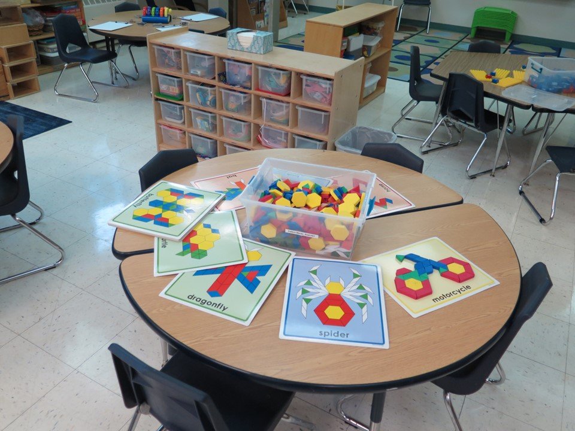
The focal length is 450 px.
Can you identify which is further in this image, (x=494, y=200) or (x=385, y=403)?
(x=494, y=200)

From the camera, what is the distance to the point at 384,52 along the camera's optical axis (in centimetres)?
551

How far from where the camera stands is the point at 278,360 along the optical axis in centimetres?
129

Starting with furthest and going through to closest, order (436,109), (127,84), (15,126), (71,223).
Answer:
(127,84)
(436,109)
(71,223)
(15,126)

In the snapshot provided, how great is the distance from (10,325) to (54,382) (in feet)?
1.66

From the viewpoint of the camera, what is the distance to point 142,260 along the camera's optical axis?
1645 millimetres

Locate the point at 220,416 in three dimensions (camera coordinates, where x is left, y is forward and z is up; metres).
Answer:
(0.19, 1.25, -0.56)

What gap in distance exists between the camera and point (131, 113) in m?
5.02

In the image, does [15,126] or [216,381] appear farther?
[15,126]

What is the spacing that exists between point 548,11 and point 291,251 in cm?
893

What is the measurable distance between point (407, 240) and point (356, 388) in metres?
0.75

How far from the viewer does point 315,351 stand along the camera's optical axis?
52.0 inches

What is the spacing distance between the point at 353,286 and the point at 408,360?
1.07ft

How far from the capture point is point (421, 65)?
6.93 metres

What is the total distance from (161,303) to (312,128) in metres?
2.17

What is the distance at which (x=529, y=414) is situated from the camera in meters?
2.04

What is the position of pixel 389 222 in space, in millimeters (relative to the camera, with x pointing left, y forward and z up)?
(-436, 1938, -30)

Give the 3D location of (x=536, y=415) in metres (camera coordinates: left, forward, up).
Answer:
(-1.12, 2.03, -0.90)

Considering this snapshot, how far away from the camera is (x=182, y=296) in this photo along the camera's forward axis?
1483mm

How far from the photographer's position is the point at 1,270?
271 cm

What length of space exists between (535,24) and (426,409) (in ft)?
28.7

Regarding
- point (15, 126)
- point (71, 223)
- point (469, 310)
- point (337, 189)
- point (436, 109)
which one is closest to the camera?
point (469, 310)

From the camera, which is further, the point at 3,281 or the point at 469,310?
the point at 3,281
